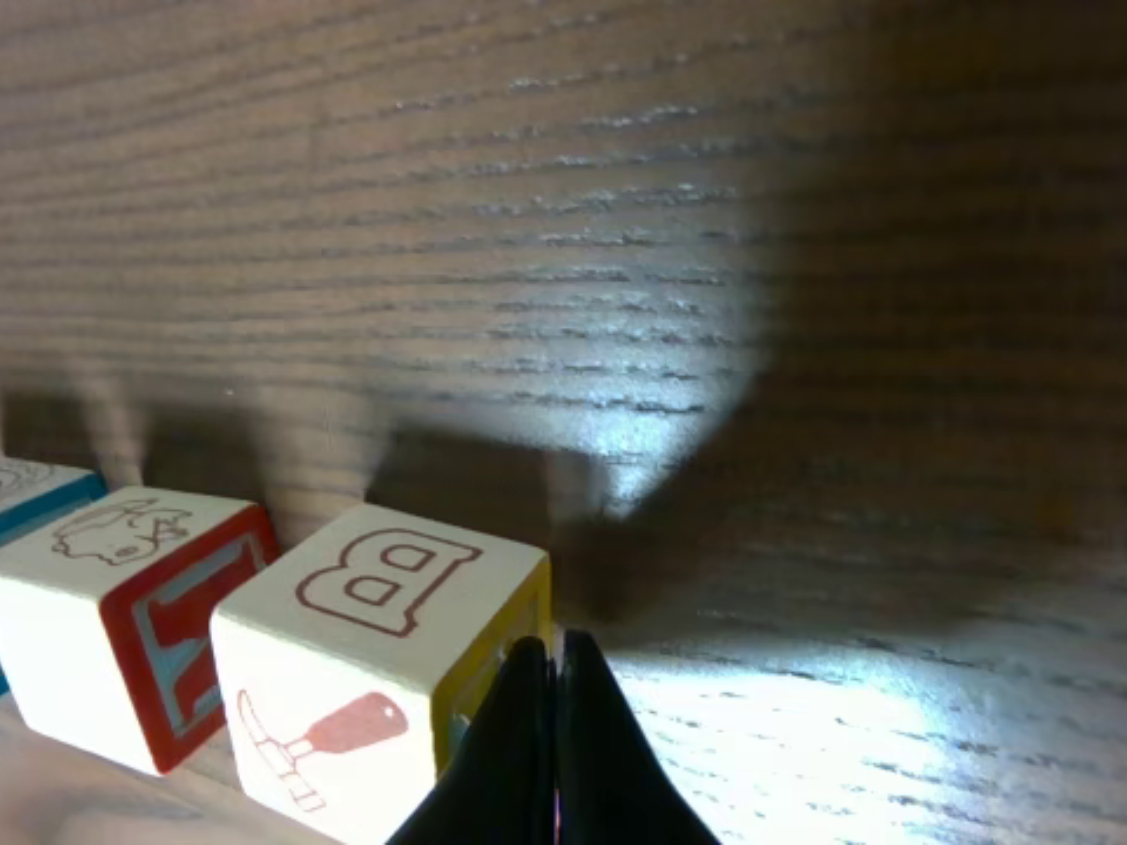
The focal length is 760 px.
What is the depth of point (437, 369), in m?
0.096
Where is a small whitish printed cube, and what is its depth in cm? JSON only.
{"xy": [367, 632], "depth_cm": 8.5}
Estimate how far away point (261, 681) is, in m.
0.088
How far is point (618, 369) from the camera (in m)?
0.086
